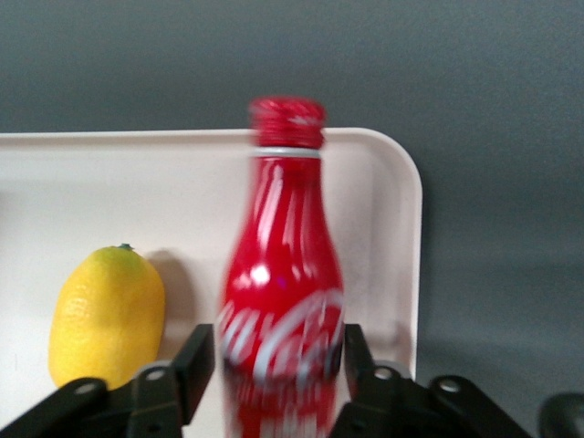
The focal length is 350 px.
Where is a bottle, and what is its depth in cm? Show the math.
Pixel: (280, 315)
Edges: (229, 267), (338, 267)
Span in the image = 338 - 229 = 109 px
Real span: about 3.6 cm
Depth = focal length * real span / span in the image = 350 * 3.6 / 109 = 11.6 cm
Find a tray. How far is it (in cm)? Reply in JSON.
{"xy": [162, 192], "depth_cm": 21.7}
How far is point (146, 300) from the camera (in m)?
0.18
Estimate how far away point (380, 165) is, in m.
0.19
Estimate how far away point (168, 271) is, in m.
0.21
